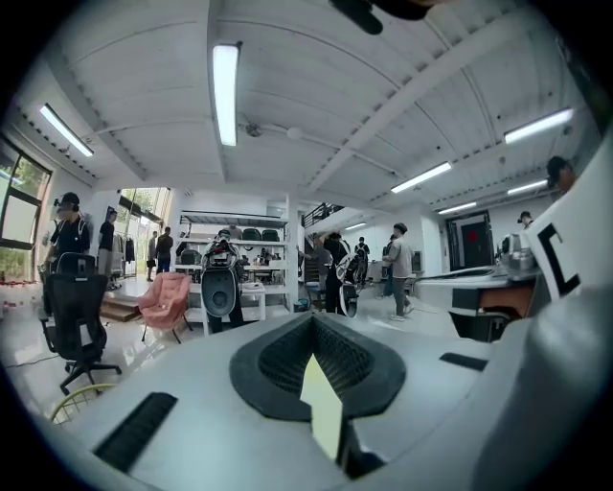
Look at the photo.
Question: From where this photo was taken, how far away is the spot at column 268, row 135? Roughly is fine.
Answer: Roughly 1.7 metres from the viewpoint.

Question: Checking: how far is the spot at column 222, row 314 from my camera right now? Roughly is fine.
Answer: The depth is 1.2 metres.

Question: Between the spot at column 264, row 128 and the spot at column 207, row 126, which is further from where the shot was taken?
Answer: The spot at column 264, row 128 is further away.

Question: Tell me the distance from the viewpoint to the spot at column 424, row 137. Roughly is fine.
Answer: It's about 1.5 metres away.

